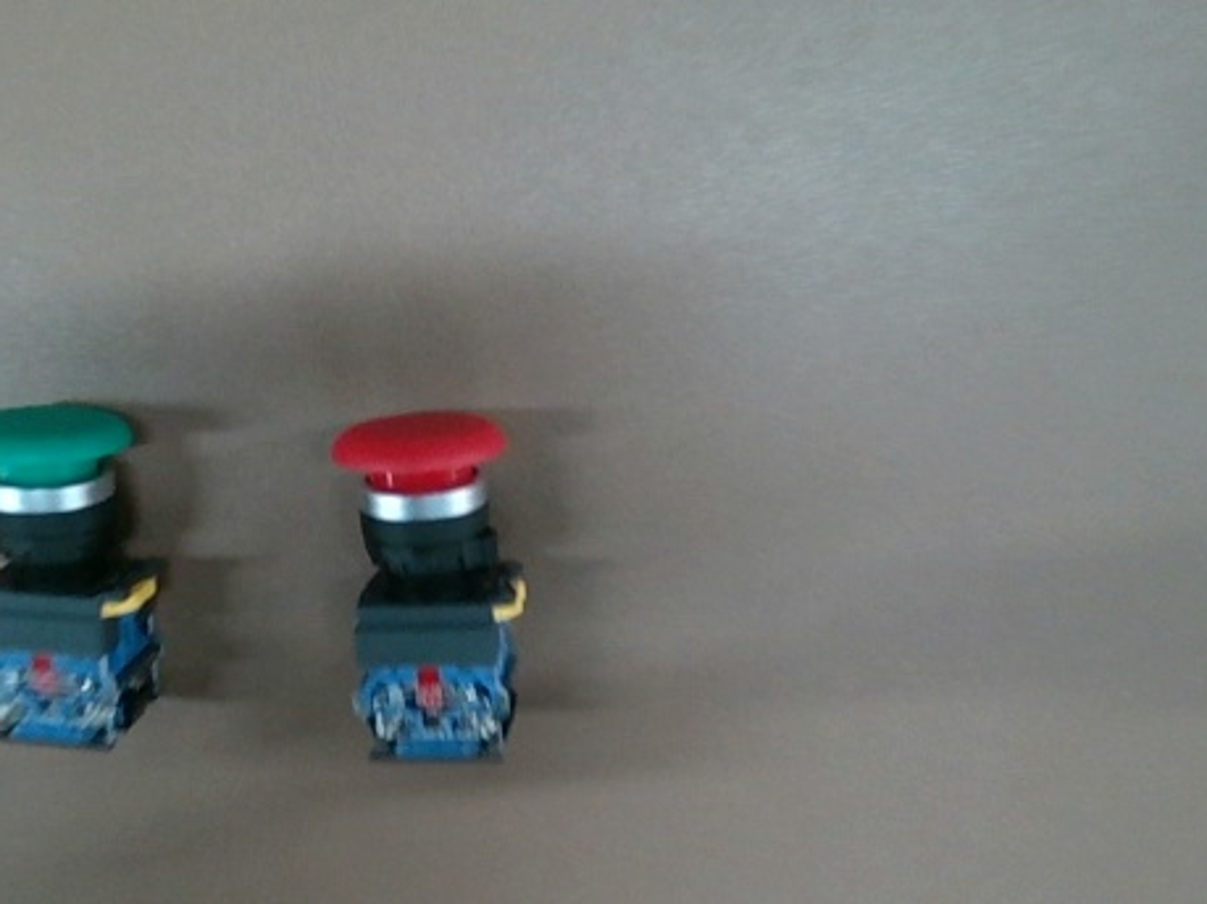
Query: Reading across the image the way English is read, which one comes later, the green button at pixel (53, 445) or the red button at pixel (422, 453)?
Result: the red button
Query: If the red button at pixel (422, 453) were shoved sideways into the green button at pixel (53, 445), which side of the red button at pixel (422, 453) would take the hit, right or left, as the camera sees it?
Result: left
